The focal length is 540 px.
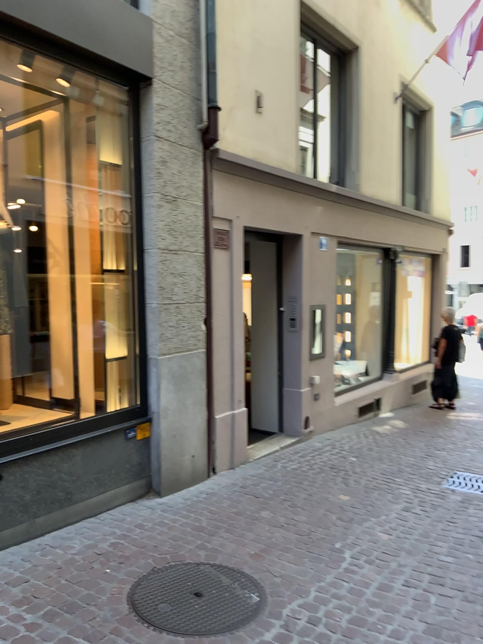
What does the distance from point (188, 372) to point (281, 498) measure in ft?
4.10

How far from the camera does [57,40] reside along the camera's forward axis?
349 centimetres

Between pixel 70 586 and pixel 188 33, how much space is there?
405 cm

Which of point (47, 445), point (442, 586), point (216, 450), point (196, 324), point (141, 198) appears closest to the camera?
point (442, 586)

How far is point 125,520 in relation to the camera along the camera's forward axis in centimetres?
371

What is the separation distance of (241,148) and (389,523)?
132 inches

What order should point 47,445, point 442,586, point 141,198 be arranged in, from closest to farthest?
point 442,586, point 47,445, point 141,198

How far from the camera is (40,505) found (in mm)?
3414

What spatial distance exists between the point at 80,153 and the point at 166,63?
3.38 ft

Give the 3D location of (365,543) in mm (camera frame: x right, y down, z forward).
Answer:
(796, 1454, 3514)

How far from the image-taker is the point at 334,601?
2805 millimetres

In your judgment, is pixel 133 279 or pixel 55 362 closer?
pixel 133 279

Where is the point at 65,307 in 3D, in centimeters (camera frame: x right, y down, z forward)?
(-149, -11, 455)

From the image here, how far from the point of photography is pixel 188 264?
4.43 metres

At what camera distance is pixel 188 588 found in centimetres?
286

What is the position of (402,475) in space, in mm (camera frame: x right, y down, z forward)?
(1454, 1412, 4902)

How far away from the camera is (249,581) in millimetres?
2969

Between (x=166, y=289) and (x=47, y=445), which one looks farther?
(x=166, y=289)

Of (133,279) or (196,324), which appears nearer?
(133,279)

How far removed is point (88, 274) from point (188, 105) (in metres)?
1.62

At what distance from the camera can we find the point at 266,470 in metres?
4.91

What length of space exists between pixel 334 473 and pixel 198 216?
259 centimetres

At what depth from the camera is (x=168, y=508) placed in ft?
13.1
